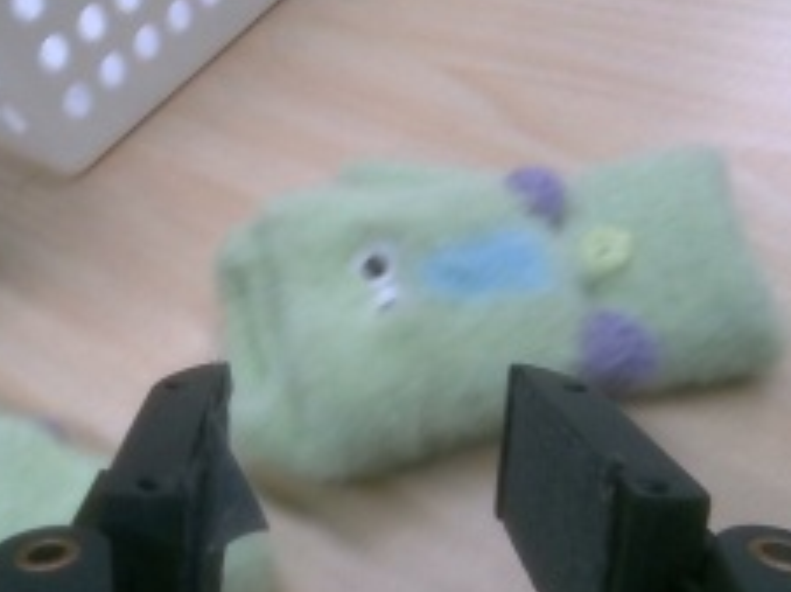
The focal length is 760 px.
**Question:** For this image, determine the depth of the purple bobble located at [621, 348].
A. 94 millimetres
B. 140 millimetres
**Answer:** B. 140 millimetres

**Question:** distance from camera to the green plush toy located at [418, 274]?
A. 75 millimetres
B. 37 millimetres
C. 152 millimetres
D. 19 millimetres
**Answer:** C. 152 millimetres

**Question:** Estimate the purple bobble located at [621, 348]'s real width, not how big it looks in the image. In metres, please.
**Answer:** 0.013 metres

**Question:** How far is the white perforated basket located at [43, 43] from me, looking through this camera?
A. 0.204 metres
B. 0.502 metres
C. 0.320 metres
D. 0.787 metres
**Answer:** A. 0.204 metres

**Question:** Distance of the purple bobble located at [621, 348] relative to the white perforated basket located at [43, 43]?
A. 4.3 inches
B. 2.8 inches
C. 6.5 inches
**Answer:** C. 6.5 inches

